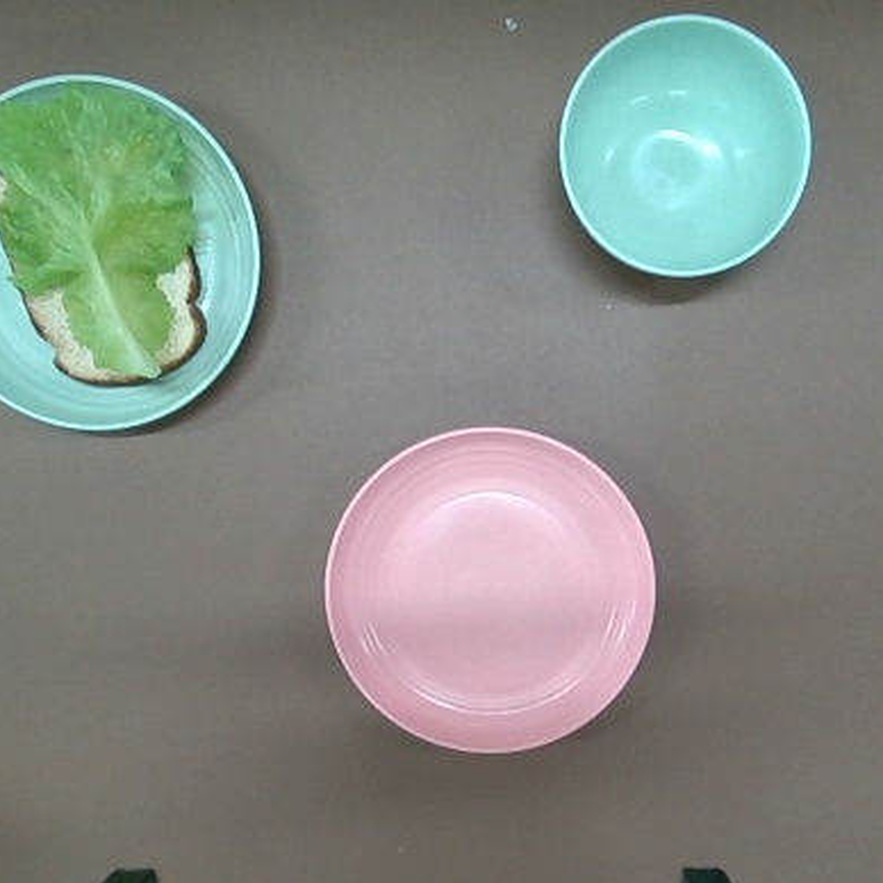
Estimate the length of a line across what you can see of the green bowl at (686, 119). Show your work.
True size: about 13.3 cm
Opposite edges: (560, 146), (809, 146)
Apparent size = 809 - 560 = 249 px
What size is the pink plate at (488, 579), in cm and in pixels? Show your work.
True size: about 19.6 cm
Opposite edges: (375, 705), (604, 476)
Apparent size = sqrt((604 - 375)^2 + (705 - 476)^2) = 324 px
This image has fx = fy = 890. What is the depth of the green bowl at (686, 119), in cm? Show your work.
Depth = focal length * true size / apparent size = 890 * 13.3 / 249 = 47.5 cm
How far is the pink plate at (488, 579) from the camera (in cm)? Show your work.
Depth = focal length * true size / apparent size = 890 * 19.6 / 324 = 53.8 cm
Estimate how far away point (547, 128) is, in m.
0.519
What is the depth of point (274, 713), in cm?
56.7
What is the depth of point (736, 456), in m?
0.543
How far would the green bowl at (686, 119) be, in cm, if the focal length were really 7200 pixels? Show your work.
Depth = focal length * true size / apparent size = 7200 * 13.3 / 249 = 384.6 cm
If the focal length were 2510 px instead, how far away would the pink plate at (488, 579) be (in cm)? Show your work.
Depth = focal length * true size / apparent size = 2510 * 19.6 / 324 = 151.8 cm
